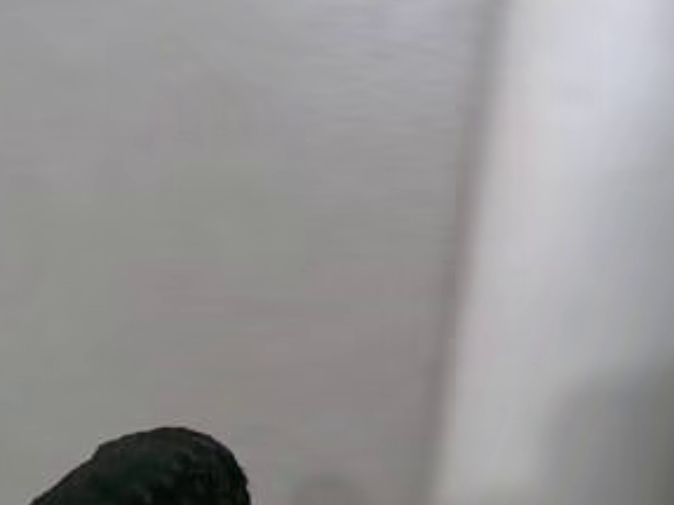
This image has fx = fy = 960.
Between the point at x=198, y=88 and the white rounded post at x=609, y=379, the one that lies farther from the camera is the point at x=198, y=88.
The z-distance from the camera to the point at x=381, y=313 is 162 millimeters.
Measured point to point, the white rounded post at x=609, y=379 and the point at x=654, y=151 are 31 millimeters apart.
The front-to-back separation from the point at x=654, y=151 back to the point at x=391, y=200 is 38 millimeters.
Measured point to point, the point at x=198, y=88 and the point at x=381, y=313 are 51 millimeters apart.
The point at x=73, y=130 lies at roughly 185 millimeters from the camera.
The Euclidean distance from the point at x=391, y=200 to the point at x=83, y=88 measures 62 millimeters.
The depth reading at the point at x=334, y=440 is 165 millimeters.
